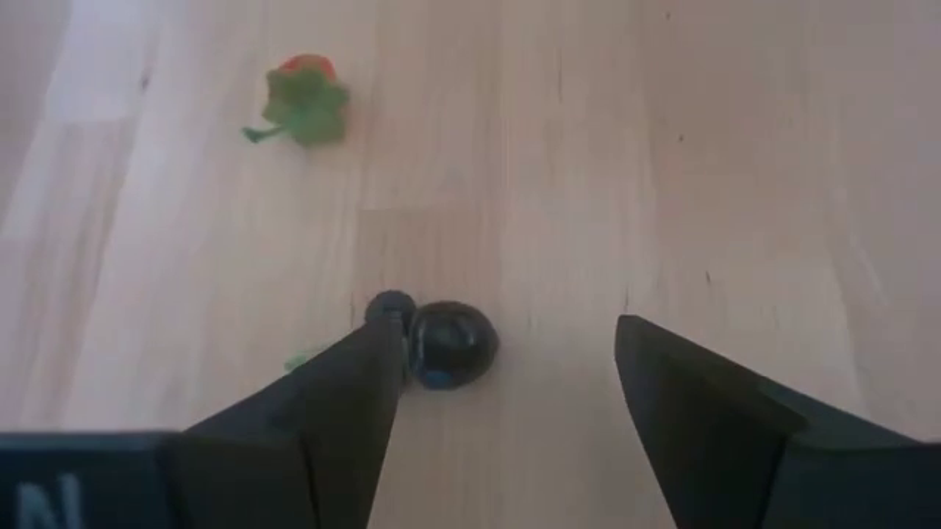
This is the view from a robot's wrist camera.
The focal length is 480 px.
Relative to the gripper, the dark berry at <449, 344> is on the left.
Ignoring sideways offset, the dark berry at <449, 344> is ahead of the fingertips along the tool axis by 1cm.
